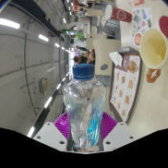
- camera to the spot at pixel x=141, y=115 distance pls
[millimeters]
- 249 millimeters.
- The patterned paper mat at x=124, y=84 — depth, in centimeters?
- 39.2 centimeters.
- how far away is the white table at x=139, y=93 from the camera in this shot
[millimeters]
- 278 millimeters.
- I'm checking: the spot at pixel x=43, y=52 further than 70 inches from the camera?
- Yes.
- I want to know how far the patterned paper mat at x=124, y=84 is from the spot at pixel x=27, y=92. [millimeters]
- 4391 millimeters.
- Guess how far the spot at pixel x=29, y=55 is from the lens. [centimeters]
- 312.8 centimeters.
